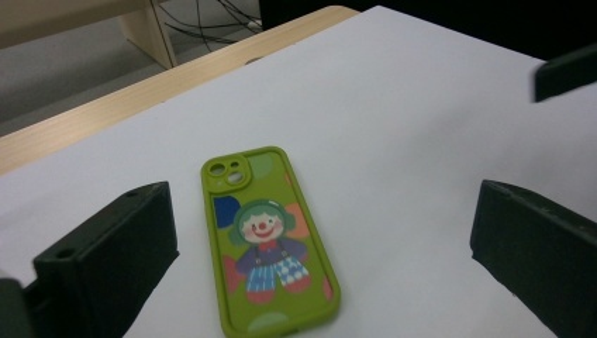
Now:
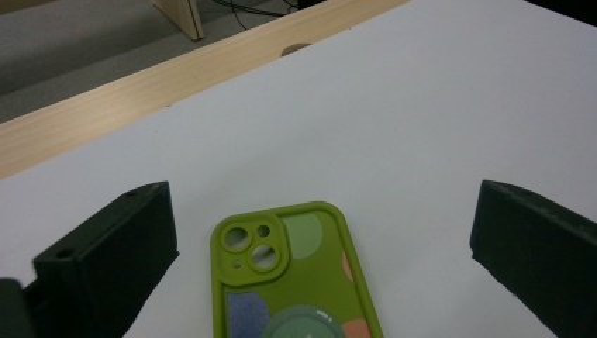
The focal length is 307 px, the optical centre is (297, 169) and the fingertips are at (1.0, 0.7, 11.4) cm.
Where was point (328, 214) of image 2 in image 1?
[276, 153]
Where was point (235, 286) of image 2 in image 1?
[219, 193]
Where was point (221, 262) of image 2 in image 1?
[208, 182]
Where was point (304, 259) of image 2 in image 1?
[261, 177]
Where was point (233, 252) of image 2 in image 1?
[215, 176]
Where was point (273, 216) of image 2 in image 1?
[241, 156]
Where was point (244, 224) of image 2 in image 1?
[222, 161]
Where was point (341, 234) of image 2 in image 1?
[284, 163]
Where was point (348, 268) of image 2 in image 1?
[289, 180]
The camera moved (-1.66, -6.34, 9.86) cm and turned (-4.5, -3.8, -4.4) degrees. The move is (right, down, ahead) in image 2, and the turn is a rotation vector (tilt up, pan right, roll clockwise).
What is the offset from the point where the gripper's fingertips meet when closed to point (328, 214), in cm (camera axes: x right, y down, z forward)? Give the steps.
Same point in image 1: (276, 153)
Lens distortion: small
Corrected for the turn = (276, 153) rotated by (4.5, 3.8, 4.4) degrees = (299, 128)
Shift in y = 128 - 214 = -86 px
Pixels from centre = 128 - 169 = -41 px
Depth = (focal length * move down - pixels from centre * move ahead) / shift = (307 * (-6.34) - (-41) * 9.86) / (-86) = (-1946.38 - (-404.26)) / (-86) = -1542.12 / (-86) = 17.9 cm
Right of the camera = (x - centre x) * depth / focal length = (328 - 297) * 17.9 / 307 = 1.8 cm
Down from the camera = (y - centre y) * depth / focal length = (214 - 169) * 17.9 / 307 = 2.6 cm
From the fingertips = (right, down, depth) - fingertips = (1.8, 2.6, 17.9) - (1.0, 0.7, 11.4) = (0.8, 1.9, 6.5) cm
Between the fingers? no
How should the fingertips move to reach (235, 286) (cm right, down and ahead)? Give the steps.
Same point in image 1: (219, 193)
Lens distortion: small
Corrected for the turn = (219, 193) rotated by (4.5, 3.8, 4.4) degrees = (240, 164)
Shift in y = 164 - 286 = -122 px
Pixels from centre = 164 - 169 = -5 px
Depth = (focal length * move down - pixels from centre * move ahead) / shift = (307 * (-6.34) - (-5) * 9.86) / (-122) = (-1946.38 - (-49.3)) / (-122) = -1897.08 / (-122) = 15.5 cm
Right of the camera = (x - centre x) * depth / focal length = (235 - 297) * 15.5 / 307 = -3.1 cm
Down from the camera = (y - centre y) * depth / focal length = (286 - 169) * 15.5 / 307 = 5.9 cm
From the fingertips = (right, down, depth) - fingertips = (-3.1, 5.9, 15.5) - (1.0, 0.7, 11.4) = (-4.1, 5.2, 4.1) cm
Between the fingers? no
